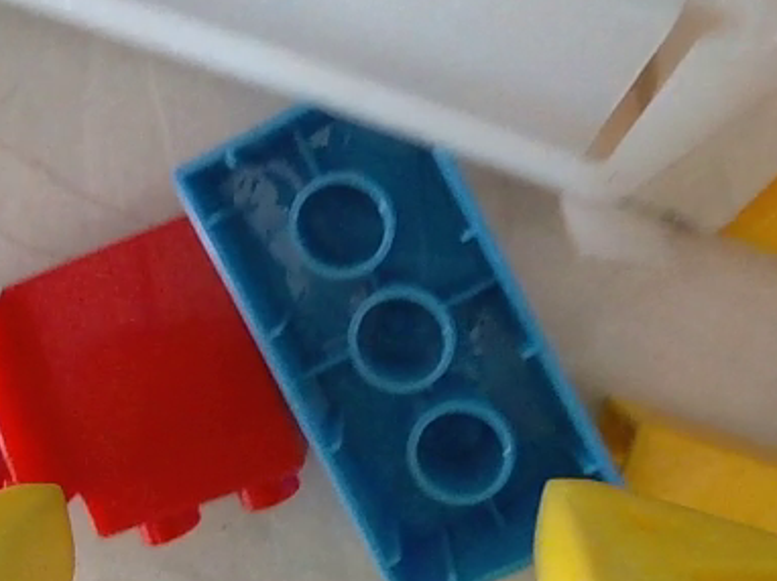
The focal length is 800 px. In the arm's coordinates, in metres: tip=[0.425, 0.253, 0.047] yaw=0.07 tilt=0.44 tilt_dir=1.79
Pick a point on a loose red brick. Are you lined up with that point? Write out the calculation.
Loose red brick: pixel (55, 397)
Spot straight below the gripper: (310, 476)
Offset right in the image ~ -0.035 m
Offset up in the image ~ 0.011 m
Image right, in the arm's axes = (cos(yaw), sin(yaw)) = (cos(0.07), sin(0.07)) = (0.998, 0.070)
Image up, in the arm's axes = (-sin(yaw), cos(yaw)) = (-0.070, 0.998)
Move = offset right * image right + offset up * image up = -0.035 * (0.998, 0.070) + 0.011 * (-0.070, 0.998) = (-0.036, 0.009) m
New position = tip + move = (0.425, 0.253) + (-0.036, 0.009) = (0.389, 0.262) m
Distance to move = sqrt((-0.036)**2 + 0.009**2) = 0.037 m
Lined up (within 0.02 m)? 0.037 >= 0.02, so no
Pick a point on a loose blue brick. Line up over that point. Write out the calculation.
Loose blue brick: pixel (389, 344)
Spot straight below the gripper: (310, 476)
Offset right in the image ~ 0.011 m
Offset up in the image ~ 0.019 m
Image right, in the arm's axes = (cos(yaw), sin(yaw)) = (cos(0.07), sin(0.07)) = (0.998, 0.070)
Image up, in the arm's axes = (-sin(yaw), cos(yaw)) = (-0.070, 0.998)
Move = offset right * image right + offset up * image up = 0.011 * (0.998, 0.070) + 0.019 * (-0.070, 0.998) = (0.010, 0.020) m
New position = tip + move = (0.425, 0.253) + (0.010, 0.020) = (0.435, 0.273) m
Distance to move = sqrt(0.010**2 + 0.020**2) = 0.022 m
Lined up before the move (within 0.02 m)? 0.022 >= 0.02, so no
